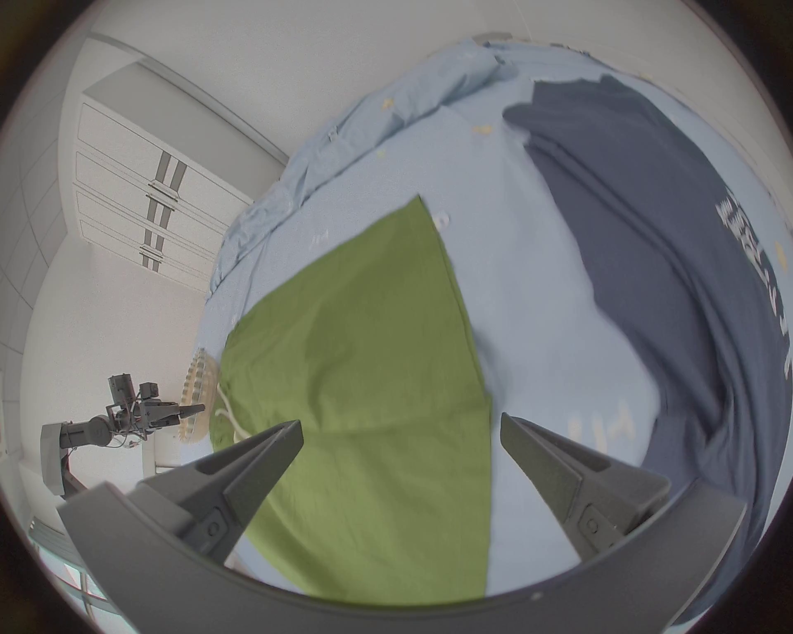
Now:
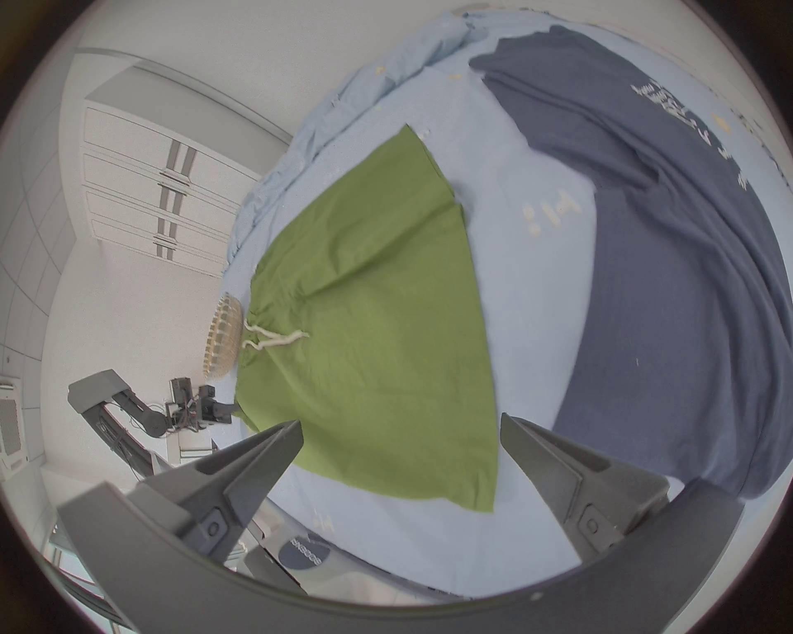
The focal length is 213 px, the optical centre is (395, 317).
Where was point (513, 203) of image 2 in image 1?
[557, 402]
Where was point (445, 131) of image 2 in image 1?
[471, 227]
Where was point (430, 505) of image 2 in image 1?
hidden
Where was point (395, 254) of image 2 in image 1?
[395, 432]
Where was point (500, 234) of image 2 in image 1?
hidden
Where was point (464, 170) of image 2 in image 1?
[496, 316]
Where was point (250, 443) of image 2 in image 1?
on the gripper
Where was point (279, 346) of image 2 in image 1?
hidden
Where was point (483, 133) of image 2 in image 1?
[528, 249]
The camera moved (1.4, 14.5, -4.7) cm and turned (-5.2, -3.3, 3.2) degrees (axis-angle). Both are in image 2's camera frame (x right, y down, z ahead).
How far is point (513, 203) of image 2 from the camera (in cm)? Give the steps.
In image 1: (557, 402)
Lens distortion: too large to triangulate
Estimated depth ≈ 16.4 cm
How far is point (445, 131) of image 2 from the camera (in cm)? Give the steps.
In image 1: (471, 227)
Lens distortion: too large to triangulate
Estimated depth ≈ 23.8 cm
